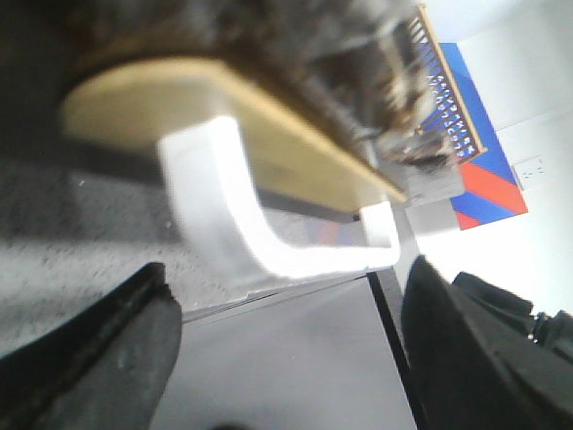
Tell me the distance from the camera to the point at (x=90, y=79).
1. 6.8 cm
2. 31.4 cm
3. 67.8 cm
4. 14.6 cm
1. 6.8 cm
For the point at (x=228, y=0) and the point at (x=231, y=180), which is farther from the camera?
1. the point at (x=228, y=0)
2. the point at (x=231, y=180)
2. the point at (x=231, y=180)
What depth would a depth sensor at the camera report for the point at (x=130, y=369)?
1. 9.1 cm
2. 28.1 cm
3. 13.3 cm
4. 19.3 cm
1. 9.1 cm
The point at (x=1, y=327) nearer to the lens than the point at (x=182, y=154)?
1. No
2. Yes
1. No
Tell me the distance from the viewpoint to the point at (x=392, y=70).
1. 8.9 cm
2. 4.7 cm
3. 16.8 cm
1. 8.9 cm
The point at (x=392, y=70) from the point at (x=130, y=369), distance?
1. 33.3 cm
2. 20.2 cm
3. 12.2 cm
4. 7.4 cm
4. 7.4 cm
need distance the point at (x=228, y=0) to the point at (x=182, y=154)
1. 3.5 cm
2. 5.3 cm
3. 2.3 cm
4. 1.5 cm
1. 3.5 cm
